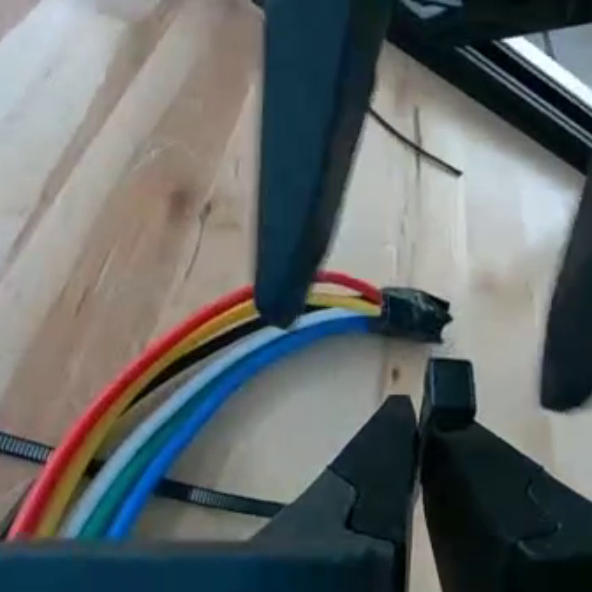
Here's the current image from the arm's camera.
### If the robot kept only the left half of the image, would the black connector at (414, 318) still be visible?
No

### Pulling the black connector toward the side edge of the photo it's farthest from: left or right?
Left

